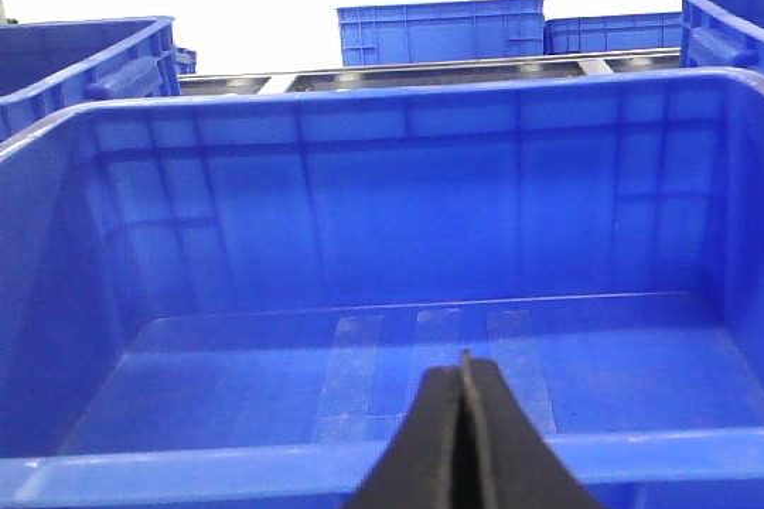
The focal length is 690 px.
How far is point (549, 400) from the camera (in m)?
0.41
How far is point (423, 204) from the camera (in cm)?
46.5
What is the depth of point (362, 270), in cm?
48.7
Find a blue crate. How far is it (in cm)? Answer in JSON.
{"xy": [498, 28], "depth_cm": 148.9}
